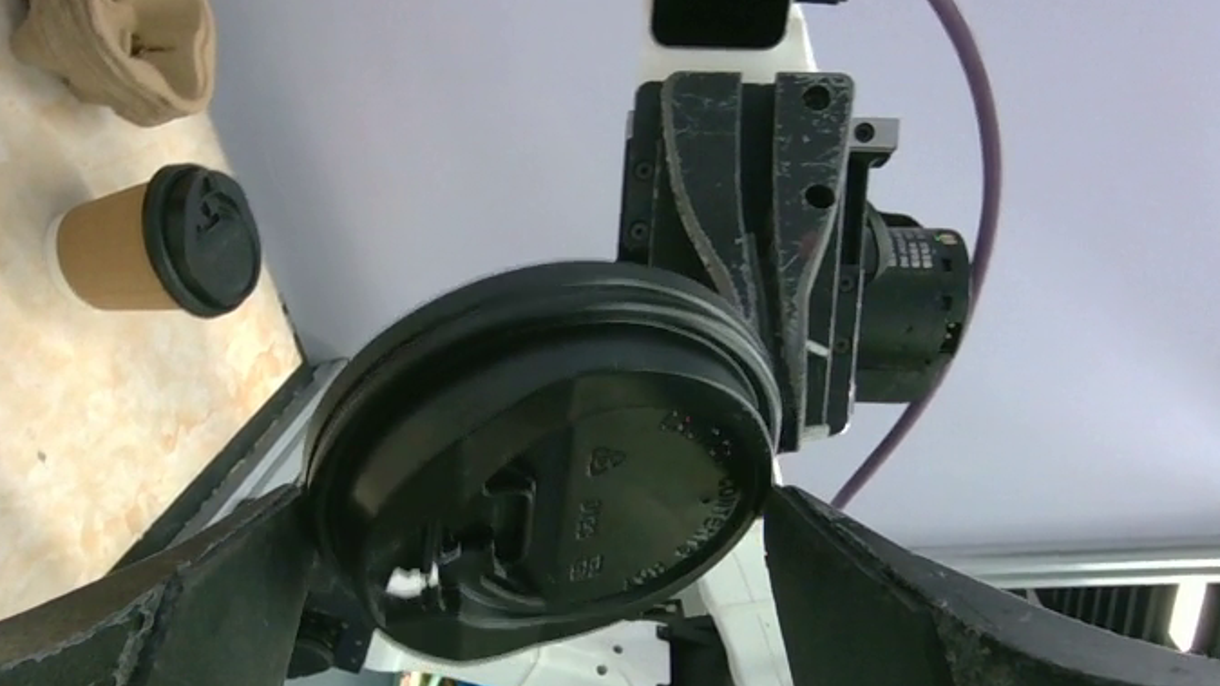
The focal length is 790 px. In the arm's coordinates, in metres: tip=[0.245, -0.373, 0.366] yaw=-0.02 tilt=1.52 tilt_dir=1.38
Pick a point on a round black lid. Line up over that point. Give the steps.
Round black lid: at (554, 476)
Where the gripper would land: left of the picture
Gap right in the picture ≈ -0.021 m (as if seen from straight overhead; perspective puts the point's pixel right of the landing spot)
Gap up in the picture ≈ -0.005 m
Picture right, in the arm's axes = (cos(yaw), sin(yaw)) = (cos(-0.02), sin(-0.02)) = (1.000, -0.020)
Picture up, in the arm's axes = (-sin(yaw), cos(yaw)) = (0.020, 1.000)
Move = gap right * picture right + gap up * picture up = -0.021 * (1.000, -0.020) + (-0.005) * (0.020, 1.000) = (-0.021, -0.005) m
Target = tip + move = (0.245, -0.373) + (-0.021, -0.005) = (0.224, -0.378) m
Distance to move = sqrt((-0.021)^2 + (-0.005)^2) = 0.022 m
Lined up already (within 0.02 m)? 0.022 >= 0.02, so no
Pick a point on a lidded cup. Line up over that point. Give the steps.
Lidded cup: at (145, 243)
Where the gripper would land: left of the picture
Gap right in the picture ≈ 0.113 m
Gap up in the picture ≈ 0.229 m
Picture right, in the arm's axes = (cos(yaw), sin(yaw)) = (cos(-0.02), sin(-0.02)) = (1.000, -0.020)
Picture up, in the arm's axes = (-sin(yaw), cos(yaw)) = (0.020, 1.000)
Move = gap right * picture right + gap up * picture up = 0.113 * (1.000, -0.020) + 0.229 * (0.020, 1.000) = (0.118, 0.227) m
Target = tip + move = (0.245, -0.373) + (0.118, 0.227) = (0.363, -0.146) m
Distance to move = sqrt(0.118^2 + 0.227^2) = 0.256 m
Lined up already (within 0.02 m)? 0.256 >= 0.02, so no
